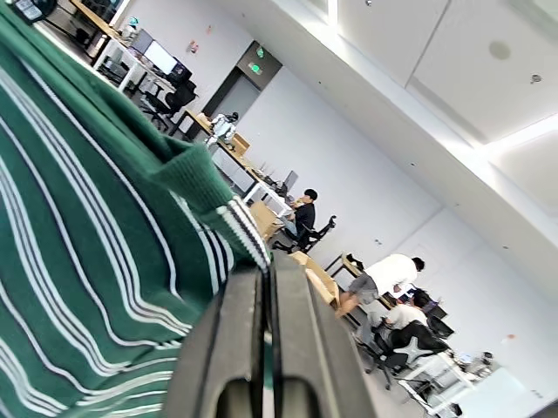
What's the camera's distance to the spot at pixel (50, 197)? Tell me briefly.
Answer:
9.4cm or so.
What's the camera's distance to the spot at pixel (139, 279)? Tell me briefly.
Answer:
Roughly 9.7cm.
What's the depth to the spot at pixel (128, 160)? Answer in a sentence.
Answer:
The depth is 8.0cm.
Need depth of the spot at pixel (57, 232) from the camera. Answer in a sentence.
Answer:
I'd say 9.7cm.
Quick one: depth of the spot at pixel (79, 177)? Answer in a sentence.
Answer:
It's roughly 8.9cm from the lens.
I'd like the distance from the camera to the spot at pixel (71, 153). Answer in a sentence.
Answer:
I'd say 8.6cm.
